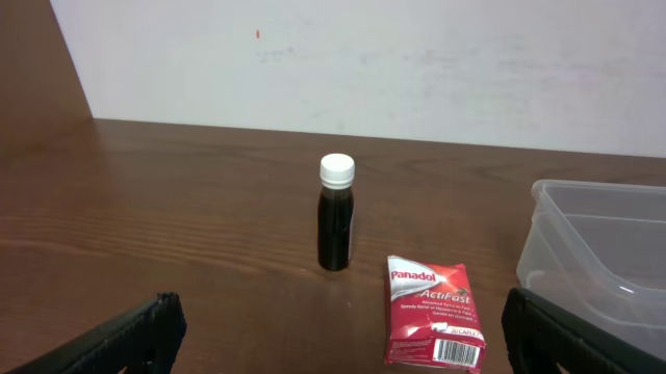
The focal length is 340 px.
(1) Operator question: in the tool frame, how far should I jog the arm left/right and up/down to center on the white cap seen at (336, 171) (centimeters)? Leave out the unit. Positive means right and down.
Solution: [0.1, 4.1]
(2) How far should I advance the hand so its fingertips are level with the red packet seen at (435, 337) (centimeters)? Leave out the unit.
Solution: 9.9
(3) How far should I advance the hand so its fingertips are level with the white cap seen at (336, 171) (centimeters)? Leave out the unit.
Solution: 19.0
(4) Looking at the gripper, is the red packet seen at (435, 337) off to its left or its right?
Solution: right
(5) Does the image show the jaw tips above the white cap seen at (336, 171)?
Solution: no
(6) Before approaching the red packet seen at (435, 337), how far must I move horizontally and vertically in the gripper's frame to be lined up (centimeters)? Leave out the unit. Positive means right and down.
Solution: [7.2, 13.0]
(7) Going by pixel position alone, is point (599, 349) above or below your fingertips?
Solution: below
